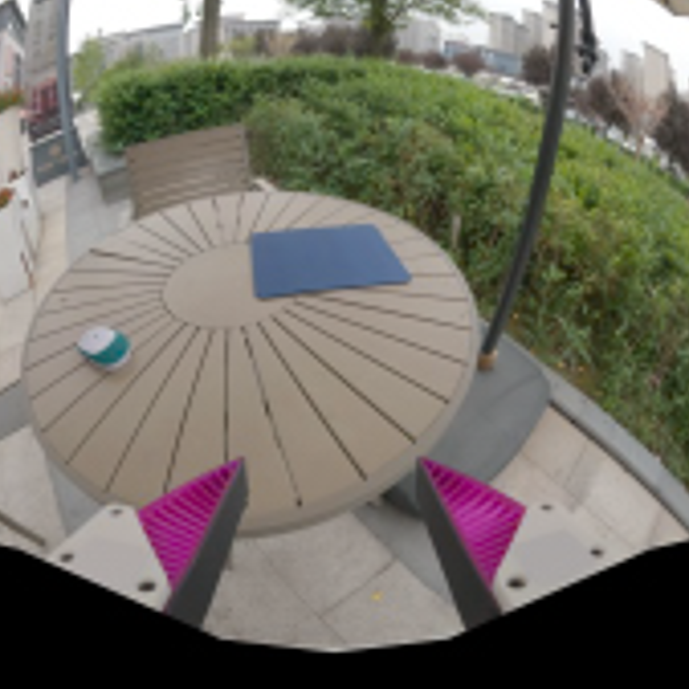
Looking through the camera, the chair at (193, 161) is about 107.4 cm away.
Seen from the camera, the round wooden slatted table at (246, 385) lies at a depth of 41.2 cm.
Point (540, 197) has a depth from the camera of 76.2 cm.
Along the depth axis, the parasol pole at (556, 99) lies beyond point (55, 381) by 17.7 cm.
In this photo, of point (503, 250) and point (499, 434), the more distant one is point (503, 250).
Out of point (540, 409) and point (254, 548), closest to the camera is point (254, 548).
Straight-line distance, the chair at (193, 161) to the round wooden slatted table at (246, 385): 105.4 cm.
